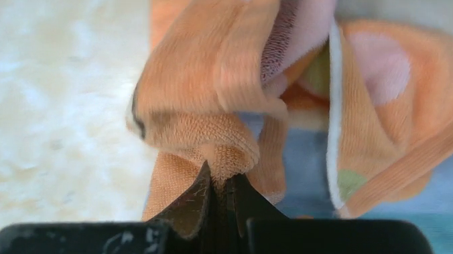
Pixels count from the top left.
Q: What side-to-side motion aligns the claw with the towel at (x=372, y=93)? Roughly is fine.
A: 3 in right
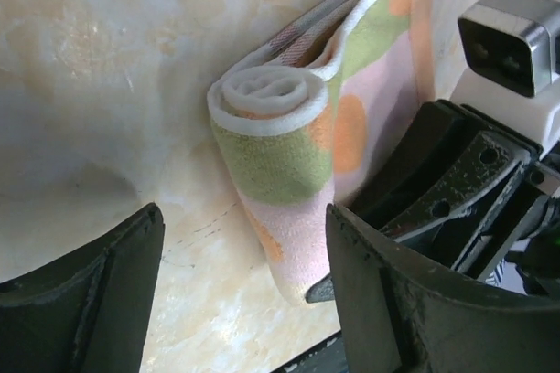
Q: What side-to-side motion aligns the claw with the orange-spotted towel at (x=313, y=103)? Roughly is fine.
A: 1 in right
